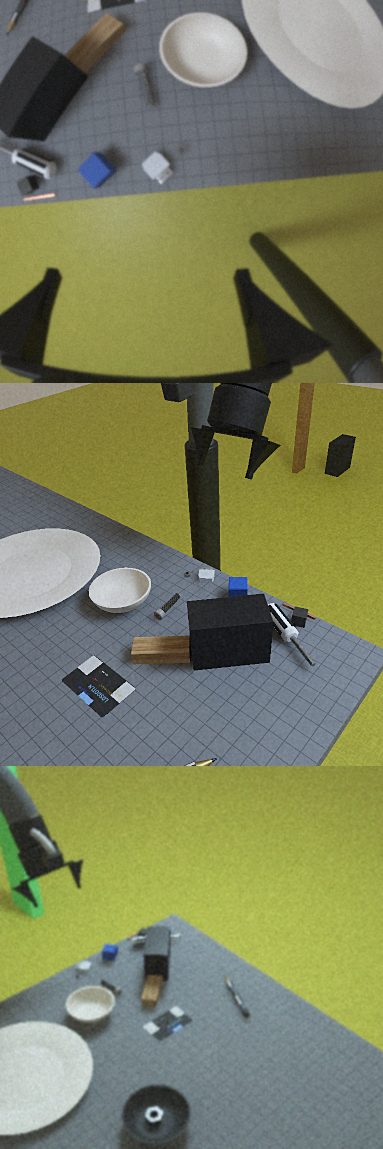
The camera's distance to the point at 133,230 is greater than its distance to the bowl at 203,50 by 900 millimetres.
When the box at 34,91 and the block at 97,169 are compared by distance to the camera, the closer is the box.
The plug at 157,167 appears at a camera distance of 263 millimetres.
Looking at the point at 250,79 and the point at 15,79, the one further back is the point at 250,79.
